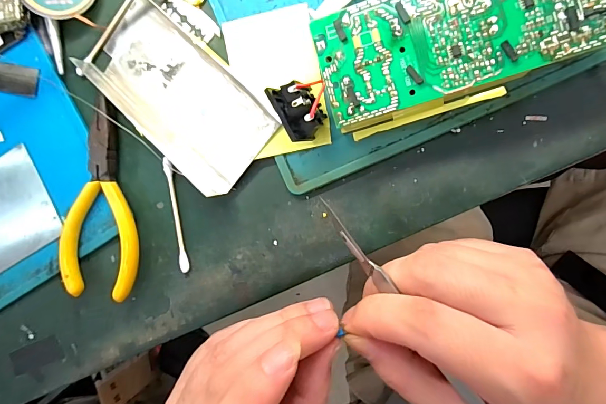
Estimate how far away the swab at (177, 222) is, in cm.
22.5
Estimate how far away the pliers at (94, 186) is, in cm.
22.7
